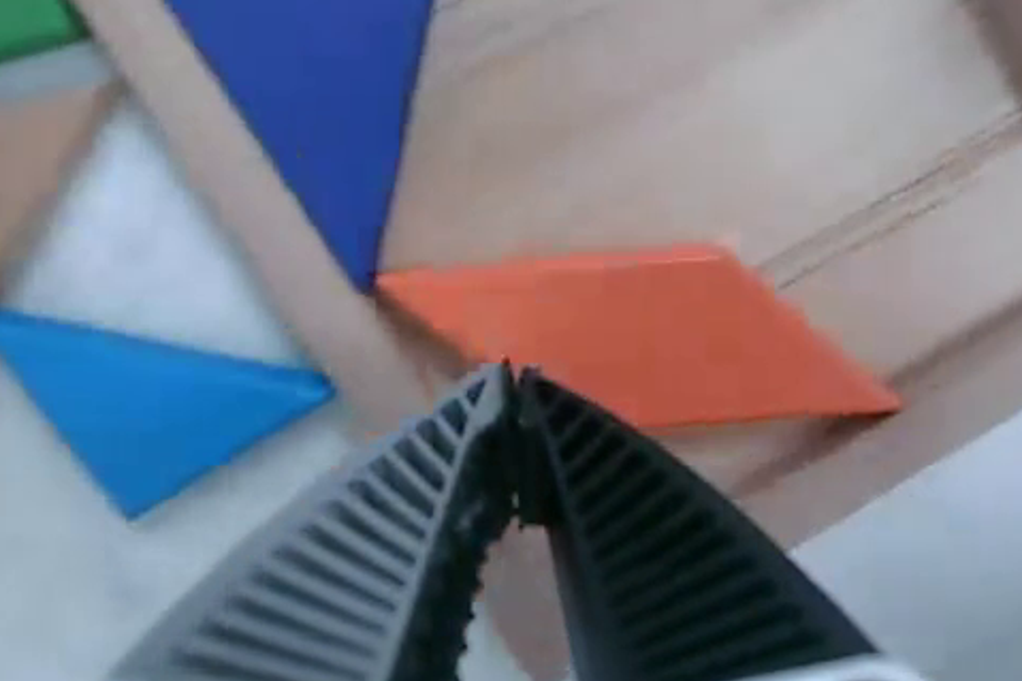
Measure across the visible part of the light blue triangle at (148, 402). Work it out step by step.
Real size ≈ 2.5 cm
Edges: (125, 517), (161, 341)
Size in the image = √((161 - 125)² + (517 - 341)²) = 180 px
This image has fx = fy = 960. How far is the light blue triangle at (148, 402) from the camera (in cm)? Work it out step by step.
Distance = focal length × real size / size in the image = 960 × 2.5 / 180 = 13.3 cm
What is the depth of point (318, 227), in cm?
13.1
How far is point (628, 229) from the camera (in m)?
0.138
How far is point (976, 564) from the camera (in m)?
0.147
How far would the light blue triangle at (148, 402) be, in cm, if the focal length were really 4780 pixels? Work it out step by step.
Distance = focal length × real size / size in the image = 4780 × 2.5 / 180 = 66.4 cm
